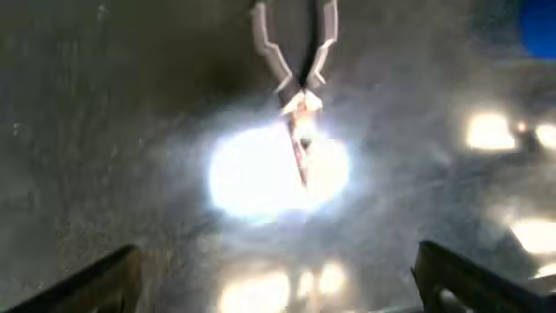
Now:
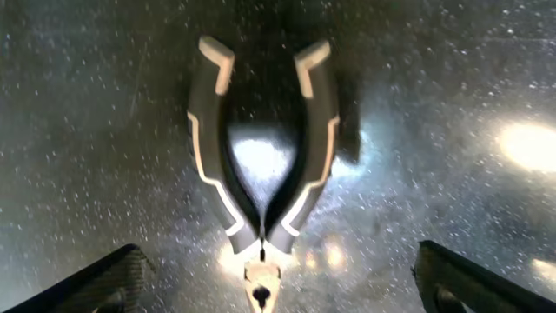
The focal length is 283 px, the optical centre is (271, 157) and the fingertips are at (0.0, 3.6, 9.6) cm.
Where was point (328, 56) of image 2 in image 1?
out of view
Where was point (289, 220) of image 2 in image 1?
[319, 69]
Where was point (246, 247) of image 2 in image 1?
[293, 97]
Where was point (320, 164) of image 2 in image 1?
[331, 23]
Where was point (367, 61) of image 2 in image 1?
out of view
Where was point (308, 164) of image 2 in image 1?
[324, 27]
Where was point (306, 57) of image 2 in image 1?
out of view
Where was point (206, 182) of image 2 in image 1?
[268, 46]
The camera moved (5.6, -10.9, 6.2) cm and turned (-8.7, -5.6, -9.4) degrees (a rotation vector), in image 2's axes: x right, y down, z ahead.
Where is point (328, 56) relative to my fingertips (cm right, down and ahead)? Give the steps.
Same point in image 1: out of view, so can't triangulate
Estimated depth: about 9.4 cm
Right of the camera = (x - centre x) * depth / focal length = (328 - 271) * 9.4 / 283 = 1.9 cm
Down from the camera = (y - centre y) * depth / focal length = (56 - 157) * 9.4 / 283 = -3.4 cm
From the fingertips = (right, down, depth) - fingertips = (1.9, -3.4, 9.4) - (0.0, 3.6, 9.6) = (1.9, -7.0, -0.2) cm
Would the fingertips close on that exact spot? no
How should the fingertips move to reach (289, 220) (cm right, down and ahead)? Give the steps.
Same point in image 1: (319, 69)
Lens distortion: small
With the camera's turn undone = (319, 69) rotated by (8.7, 5.6, 9.4) degrees = (371, 29)
Disparity in y = 29 - 220 = -191 px
Pixels from centre = 29 - 157 = -128 px
Depth = (focal length * move down - pixels from centre * move ahead) / disparity = (283 * (-10.9) - (-128) * 6.2) / (-191) = (-3084.7 - (-793.6)) / (-191) = -2291.1 / (-191) = 12.0 cm
Right of the camera = (x - centre x) * depth / focal length = (289 - 271) * 12.0 / 283 = 0.8 cm
Down from the camera = (y - centre y) * depth / focal length = (220 - 157) * 12.0 / 283 = 2.7 cm
From the fingertips = (right, down, depth) - fingertips = (0.8, 2.7, 12.0) - (0.0, 3.6, 9.6) = (0.8, -0.9, 2.4) cm
Would the fingertips close on that exact spot? no
